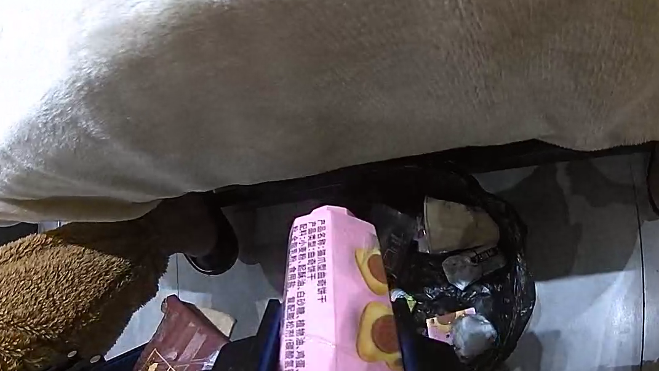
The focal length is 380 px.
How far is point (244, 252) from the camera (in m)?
0.613
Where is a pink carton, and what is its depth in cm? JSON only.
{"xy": [339, 345], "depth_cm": 9.1}
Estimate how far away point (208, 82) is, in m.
0.105
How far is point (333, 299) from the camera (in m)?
0.101
